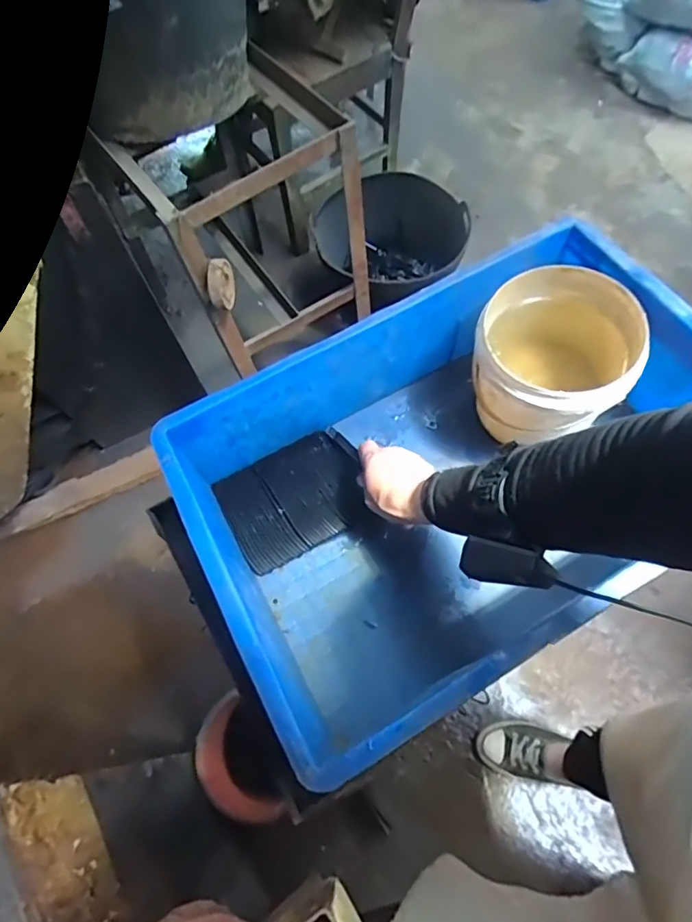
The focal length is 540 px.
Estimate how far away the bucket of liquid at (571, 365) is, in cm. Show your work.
Opposite edges: (547, 265), (547, 441)
Physical span ≈ 19.0 cm
Span in pixels = 441 − 265 = 176 px
Depth = focal length × physical span ÷ span in pixels = 540 × 19.0 ÷ 176 = 58.3 cm
